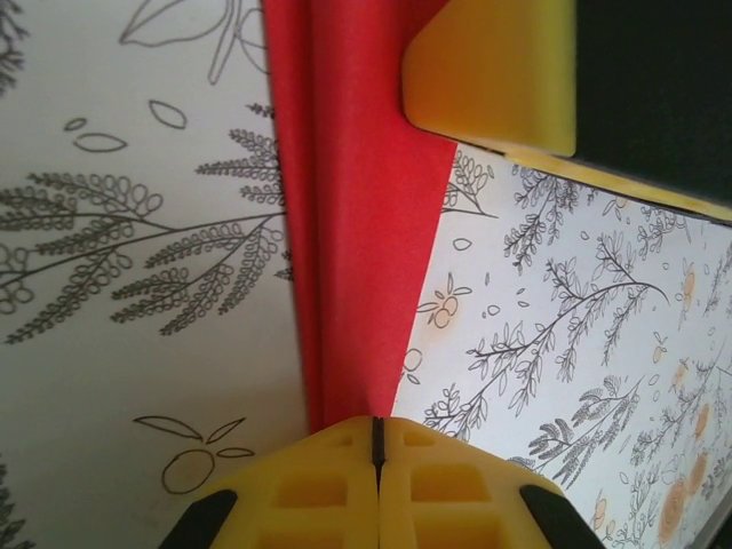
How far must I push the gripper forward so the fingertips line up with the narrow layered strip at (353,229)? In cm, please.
1.2 cm
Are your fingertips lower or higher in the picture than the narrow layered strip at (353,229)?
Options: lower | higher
lower
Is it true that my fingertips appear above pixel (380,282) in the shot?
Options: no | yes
no
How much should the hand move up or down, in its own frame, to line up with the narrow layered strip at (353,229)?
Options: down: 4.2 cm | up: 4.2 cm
up: 4.2 cm
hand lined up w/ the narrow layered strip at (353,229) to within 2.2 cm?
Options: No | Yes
No
